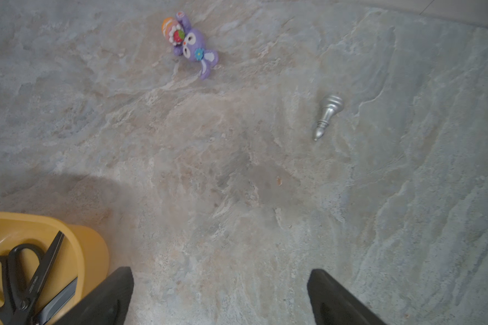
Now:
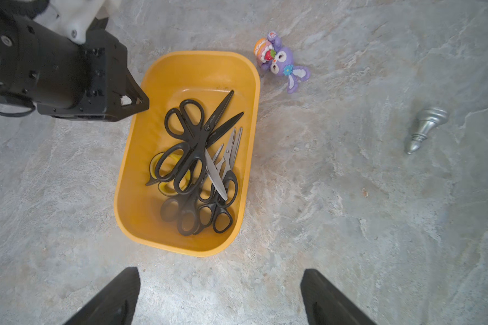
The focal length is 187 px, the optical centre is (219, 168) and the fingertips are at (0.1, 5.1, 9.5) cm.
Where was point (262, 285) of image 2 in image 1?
[175, 295]
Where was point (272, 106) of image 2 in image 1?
[187, 94]
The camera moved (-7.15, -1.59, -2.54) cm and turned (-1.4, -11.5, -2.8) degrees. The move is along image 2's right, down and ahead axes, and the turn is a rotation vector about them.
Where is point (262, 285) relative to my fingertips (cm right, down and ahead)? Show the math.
Same point in image 1: (175, 295)
Lens distortion: small
Without the rotation = (175, 295) rotated by (1.4, 11.5, 2.8) degrees = (208, 284)
Disparity in x = 208 − 262 = -54 px
Pixels from centre = 208 − 219 = -11 px
Depth = (focal length × move right − pixels from centre × move ahead) ÷ disparity = (187 × (-7.15) − (-11) × (-2.54)) ÷ (-54) = (-1337.05 − 27.94) ÷ (-54) = -1364.99 ÷ (-54) = 25.3 cm
Right of the camera ≈ 5.8 cm
Down from the camera ≈ 14.6 cm
Offset = (right, down, depth) − fingertips = (5.8, 14.6, 25.3) − (0.1, 5.1, 9.5) = (5.7, 9.5, 15.8) cm
Would the fingertips close on that exact spot? no
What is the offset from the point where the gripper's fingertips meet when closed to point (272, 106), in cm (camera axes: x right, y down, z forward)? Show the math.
Same point in image 1: (187, 94)
Lens distortion: small
Without the rotation = (187, 94) rotated by (1.4, 11.5, 2.8) degrees = (228, 89)
Disparity in x = 228 − 272 = -44 px
Pixels from centre = 228 − 219 = 9 px
Depth = (focal length × move right − pixels from centre × move ahead) ÷ disparity = (187 × (-7.15) − 9 × (-2.54)) ÷ (-44) = (-1337.05 − (-22.86)) ÷ (-44) = -1314.19 ÷ (-44) = 29.9 cm
Right of the camera ≈ 8.5 cm
Down from the camera ≈ -9.3 cm
Offset = (right, down, depth) − fingertips = (8.5, -9.3, 29.9) − (0.1, 5.1, 9.5) = (8.4, -14.4, 20.4) cm
Would the fingertips close on that exact spot? no
